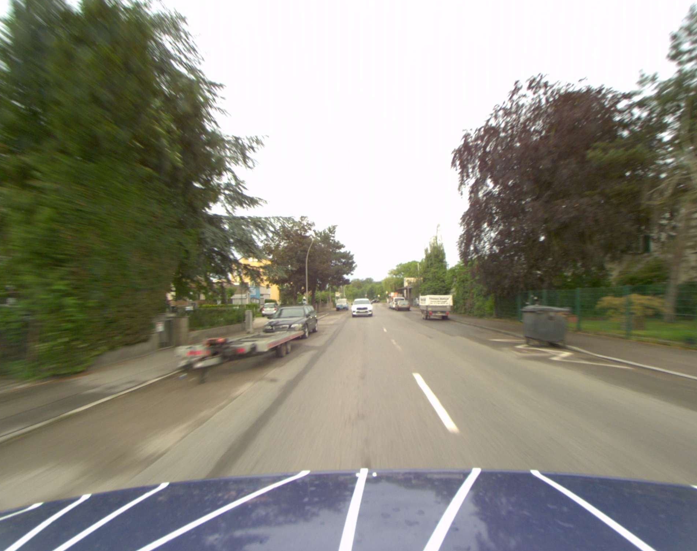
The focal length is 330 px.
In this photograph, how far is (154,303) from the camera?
9.99 meters

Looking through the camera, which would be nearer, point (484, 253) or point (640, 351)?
point (640, 351)

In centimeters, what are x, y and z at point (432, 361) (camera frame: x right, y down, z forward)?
(225, 227, 852)

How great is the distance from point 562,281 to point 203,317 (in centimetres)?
2007

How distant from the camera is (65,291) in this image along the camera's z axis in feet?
23.8

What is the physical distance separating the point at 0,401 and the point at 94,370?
191 cm

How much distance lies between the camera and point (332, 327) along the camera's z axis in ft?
64.6

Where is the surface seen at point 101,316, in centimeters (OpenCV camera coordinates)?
(-579, 99, 814)

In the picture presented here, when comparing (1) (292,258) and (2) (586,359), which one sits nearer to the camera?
(2) (586,359)

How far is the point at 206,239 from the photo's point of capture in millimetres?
12121

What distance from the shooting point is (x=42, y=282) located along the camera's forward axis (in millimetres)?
7244

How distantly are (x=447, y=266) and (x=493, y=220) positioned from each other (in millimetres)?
21996

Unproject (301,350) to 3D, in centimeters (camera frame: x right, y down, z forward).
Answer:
(-158, 261, 1143)

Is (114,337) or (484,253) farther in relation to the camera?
(484,253)

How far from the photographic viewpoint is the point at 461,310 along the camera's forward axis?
28.0 metres

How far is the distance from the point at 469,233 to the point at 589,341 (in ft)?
27.1

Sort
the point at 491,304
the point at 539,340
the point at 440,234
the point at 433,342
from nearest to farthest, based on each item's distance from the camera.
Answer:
the point at 539,340
the point at 433,342
the point at 491,304
the point at 440,234

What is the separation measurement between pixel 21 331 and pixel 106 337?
1.56 metres

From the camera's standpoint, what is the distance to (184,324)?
42.0 ft

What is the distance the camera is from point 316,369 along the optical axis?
26.2 ft

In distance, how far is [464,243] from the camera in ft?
61.7

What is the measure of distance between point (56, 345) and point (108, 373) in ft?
5.02

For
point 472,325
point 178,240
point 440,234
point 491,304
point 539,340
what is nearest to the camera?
point 539,340
